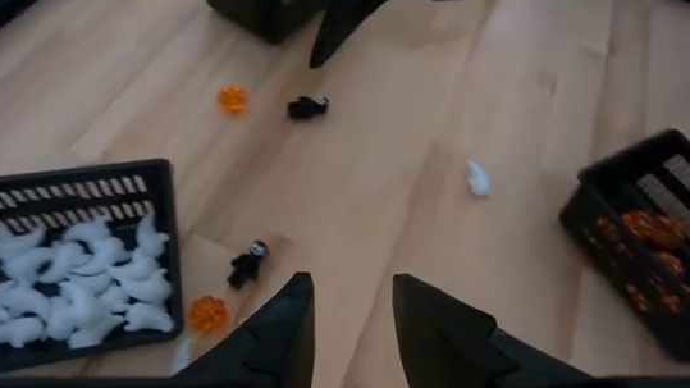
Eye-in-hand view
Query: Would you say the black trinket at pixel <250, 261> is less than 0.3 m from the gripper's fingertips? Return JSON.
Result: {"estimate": true}
